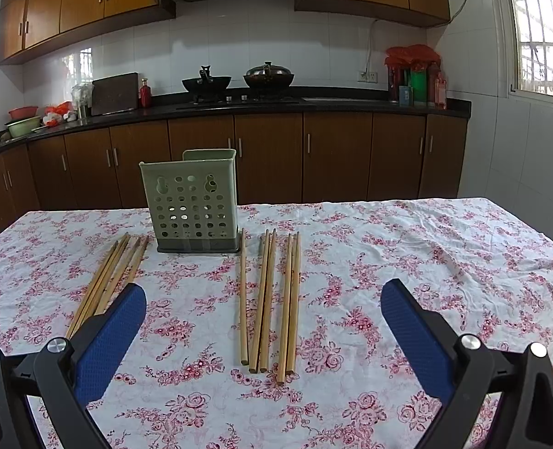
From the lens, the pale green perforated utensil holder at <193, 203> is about fifteen inches away.
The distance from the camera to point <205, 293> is thirteen inches.
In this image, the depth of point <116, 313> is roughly three inches.
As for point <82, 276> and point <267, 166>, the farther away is point <267, 166>.
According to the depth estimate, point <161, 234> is sixteen inches from the camera.
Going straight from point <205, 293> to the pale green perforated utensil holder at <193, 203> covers five inches.
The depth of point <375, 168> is sixty-four inches.
